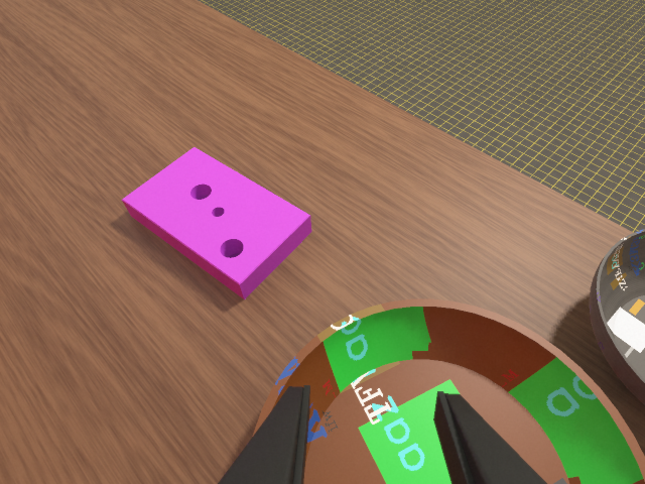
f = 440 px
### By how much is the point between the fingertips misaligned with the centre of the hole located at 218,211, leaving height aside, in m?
0.140

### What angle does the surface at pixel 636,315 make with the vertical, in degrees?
90

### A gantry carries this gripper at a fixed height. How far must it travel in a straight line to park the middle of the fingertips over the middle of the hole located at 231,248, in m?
0.114

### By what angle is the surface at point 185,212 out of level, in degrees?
0

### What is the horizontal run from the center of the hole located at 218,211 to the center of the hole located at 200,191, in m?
0.019

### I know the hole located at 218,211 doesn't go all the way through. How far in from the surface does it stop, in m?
0.005

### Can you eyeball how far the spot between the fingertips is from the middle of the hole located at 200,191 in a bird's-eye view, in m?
0.159

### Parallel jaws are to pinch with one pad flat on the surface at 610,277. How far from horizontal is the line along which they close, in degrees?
40

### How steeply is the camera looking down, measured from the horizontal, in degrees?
53

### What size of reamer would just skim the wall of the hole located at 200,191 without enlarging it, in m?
0.012

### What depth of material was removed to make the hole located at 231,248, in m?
0.013

